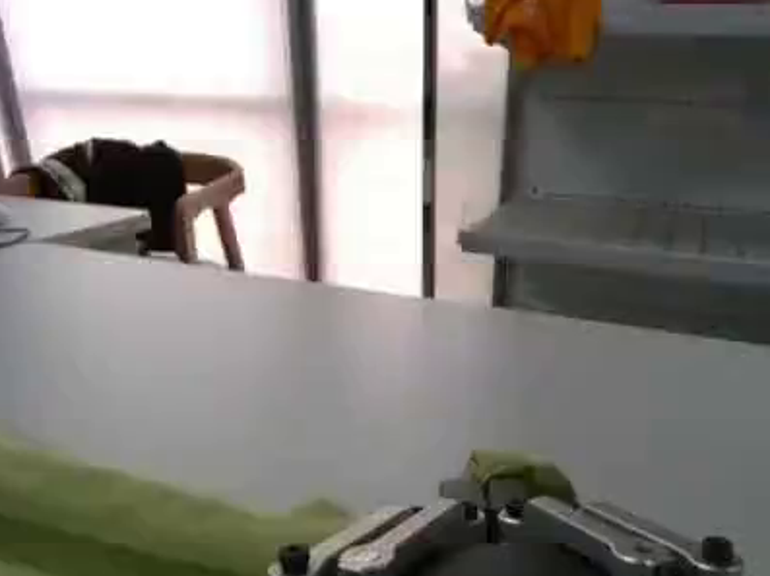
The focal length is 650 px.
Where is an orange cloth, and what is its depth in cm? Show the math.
Location: (542, 18)
Edge pixels: (485, 26), (598, 26)
Size in pixels = 598 - 485 = 113 px
Physical size: about 17.7 cm
Distance from the camera = focal length * physical size / size in pixels = 650 * 17.7 / 113 = 101.8 cm
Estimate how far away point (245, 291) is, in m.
0.625
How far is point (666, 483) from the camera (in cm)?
34.2
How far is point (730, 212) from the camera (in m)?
1.316
